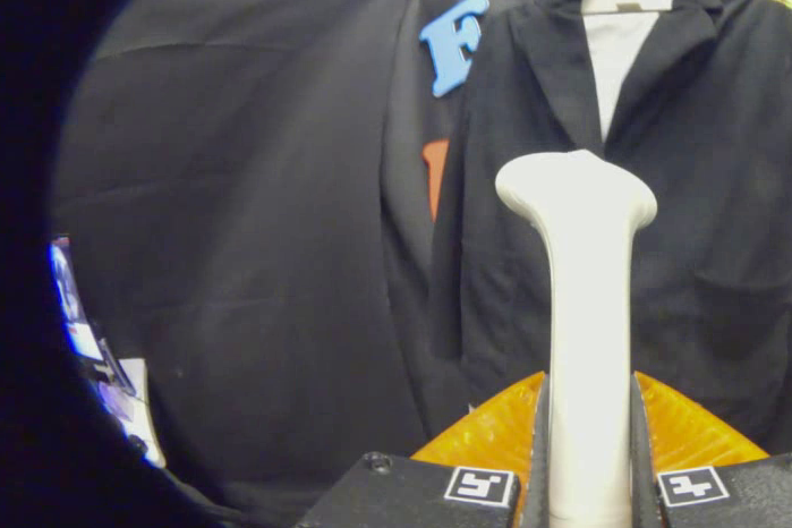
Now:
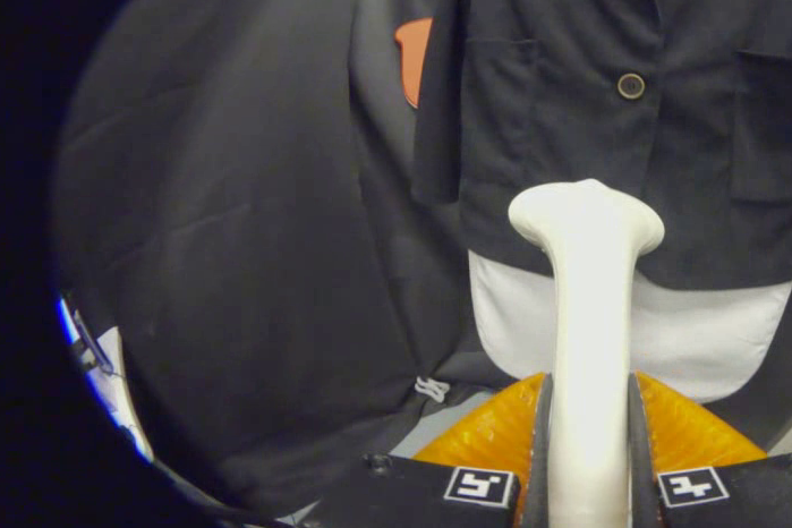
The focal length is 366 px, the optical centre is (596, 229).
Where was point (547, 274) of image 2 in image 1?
hidden
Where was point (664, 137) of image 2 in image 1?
hidden
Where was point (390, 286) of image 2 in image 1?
[411, 380]
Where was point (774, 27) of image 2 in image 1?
[740, 234]
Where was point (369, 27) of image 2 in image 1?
[399, 140]
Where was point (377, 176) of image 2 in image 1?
[405, 285]
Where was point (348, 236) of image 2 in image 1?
[374, 335]
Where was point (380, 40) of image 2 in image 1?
[409, 155]
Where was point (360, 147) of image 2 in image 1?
[390, 257]
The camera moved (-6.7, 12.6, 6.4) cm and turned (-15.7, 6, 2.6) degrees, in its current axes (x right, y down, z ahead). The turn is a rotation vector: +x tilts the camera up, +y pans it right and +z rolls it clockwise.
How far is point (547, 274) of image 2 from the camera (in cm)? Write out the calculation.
In image 1: hidden, so can't triangulate
Depth by eye ≈ 34.1 cm
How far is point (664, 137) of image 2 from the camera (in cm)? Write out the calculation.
In image 1: hidden, so can't triangulate
Depth by eye ≈ 30.1 cm
